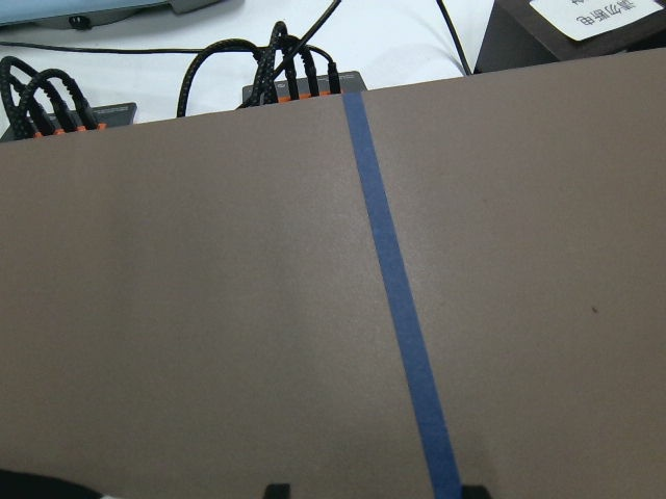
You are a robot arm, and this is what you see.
am i right that pixel column 449, row 124 is further from camera than pixel column 187, row 265
Write 1 for yes and 0 for no.
1
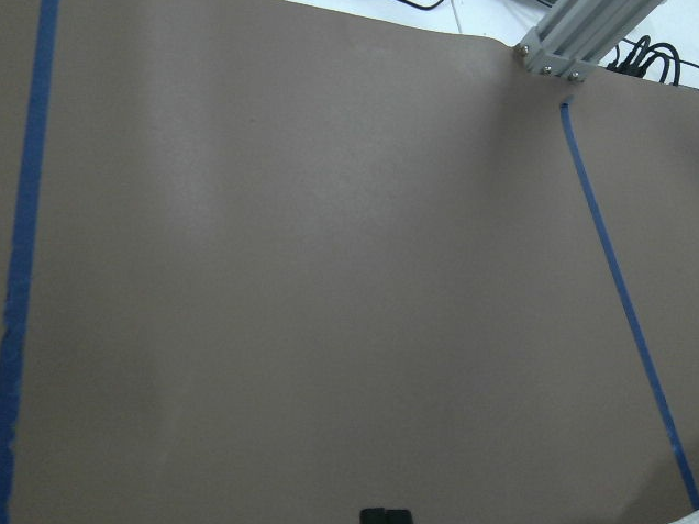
am i right that pixel column 608, row 321 is further from camera than pixel column 578, row 48
Write 1 for yes and 0 for no.
0
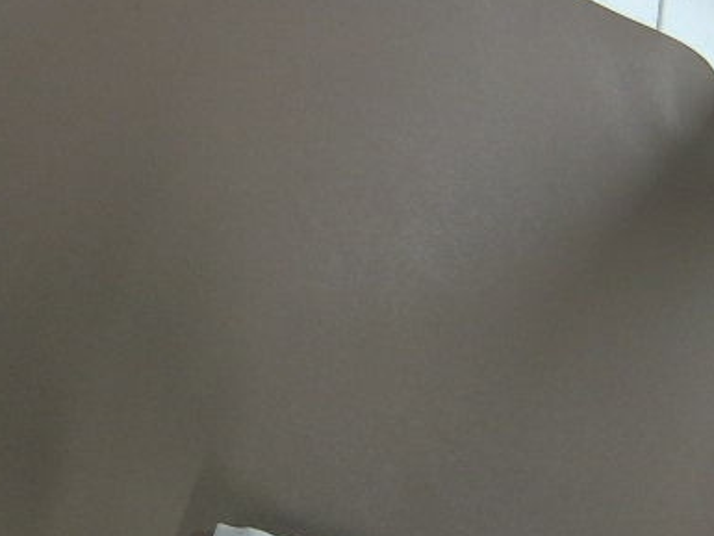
am i right that pixel column 19, row 418 is further from camera than pixel column 616, row 236
Write 1 for yes and 0 for no.
0
